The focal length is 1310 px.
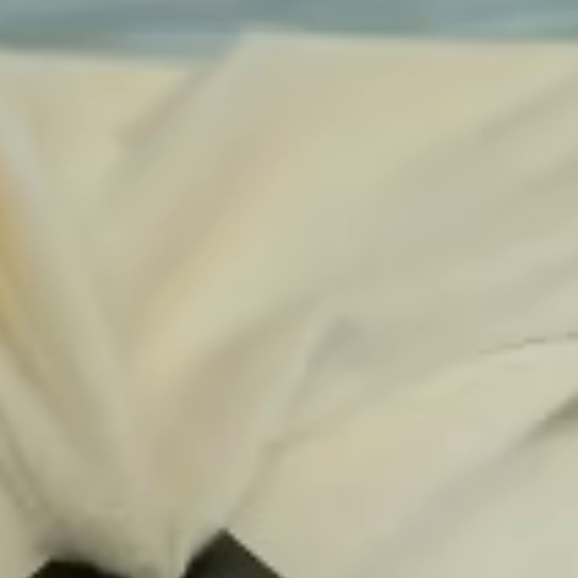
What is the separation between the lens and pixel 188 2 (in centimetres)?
28.0

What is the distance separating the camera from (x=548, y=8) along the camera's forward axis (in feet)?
1.12

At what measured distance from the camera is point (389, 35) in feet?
1.02

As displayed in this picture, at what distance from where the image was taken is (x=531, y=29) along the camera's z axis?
0.34 meters

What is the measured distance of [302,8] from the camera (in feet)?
0.97

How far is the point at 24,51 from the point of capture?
258 millimetres

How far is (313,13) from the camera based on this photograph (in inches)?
11.78
